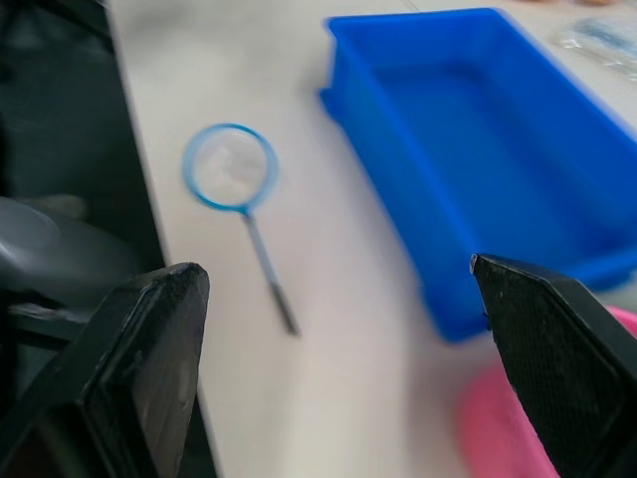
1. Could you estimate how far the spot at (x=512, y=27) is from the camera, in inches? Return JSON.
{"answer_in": 14.5}
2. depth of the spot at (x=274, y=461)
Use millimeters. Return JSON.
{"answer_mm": 219}
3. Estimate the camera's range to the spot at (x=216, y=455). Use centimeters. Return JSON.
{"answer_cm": 21.8}
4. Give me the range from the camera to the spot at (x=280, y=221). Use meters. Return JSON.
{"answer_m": 0.307}
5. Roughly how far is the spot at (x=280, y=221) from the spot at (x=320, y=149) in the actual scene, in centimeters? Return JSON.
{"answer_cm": 8.6}
